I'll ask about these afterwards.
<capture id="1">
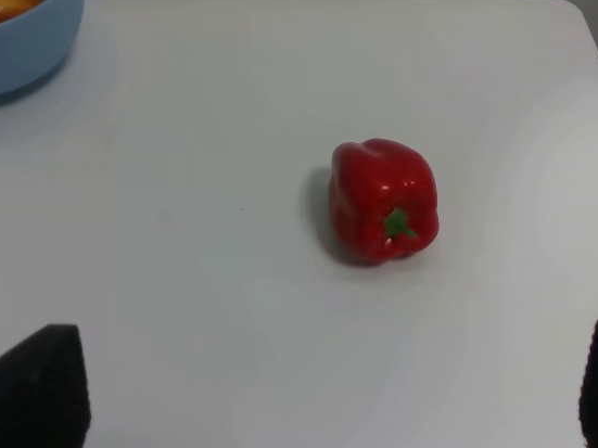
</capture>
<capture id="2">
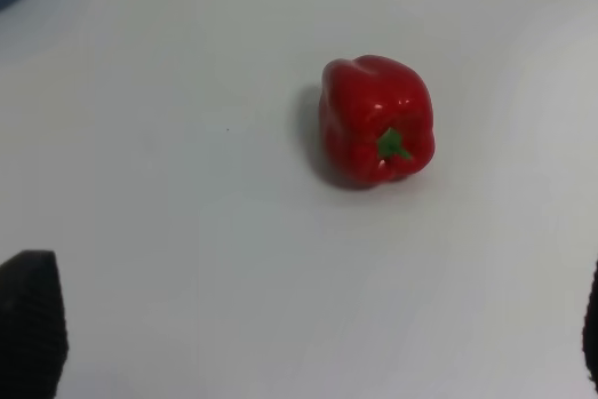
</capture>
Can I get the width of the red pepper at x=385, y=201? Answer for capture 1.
About 2.8 inches.
